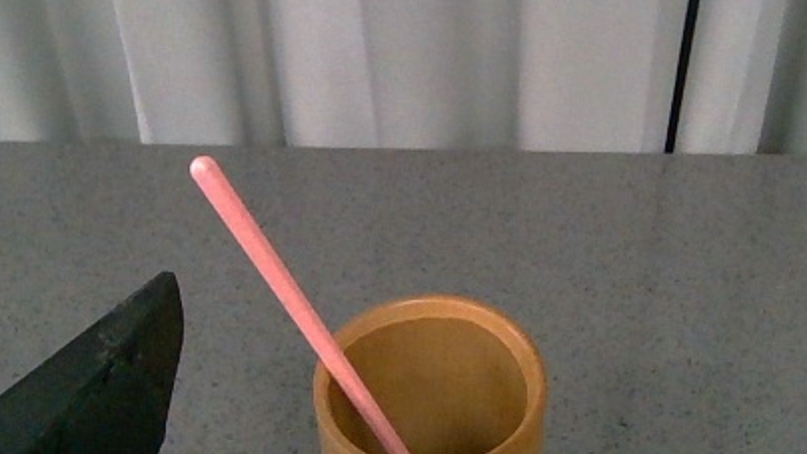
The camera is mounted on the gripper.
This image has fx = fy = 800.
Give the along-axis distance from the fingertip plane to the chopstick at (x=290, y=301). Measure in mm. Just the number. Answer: 122
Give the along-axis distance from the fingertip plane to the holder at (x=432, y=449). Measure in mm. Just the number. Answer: 151
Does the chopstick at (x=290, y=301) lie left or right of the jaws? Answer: left
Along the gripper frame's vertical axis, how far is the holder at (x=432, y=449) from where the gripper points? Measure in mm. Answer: down: 227
